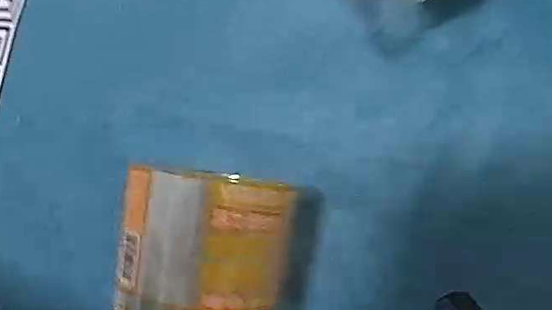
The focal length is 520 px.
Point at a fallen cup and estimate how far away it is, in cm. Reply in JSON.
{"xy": [203, 283], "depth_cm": 15.1}
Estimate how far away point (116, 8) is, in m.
0.242
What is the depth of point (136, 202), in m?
0.163
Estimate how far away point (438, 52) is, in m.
0.180
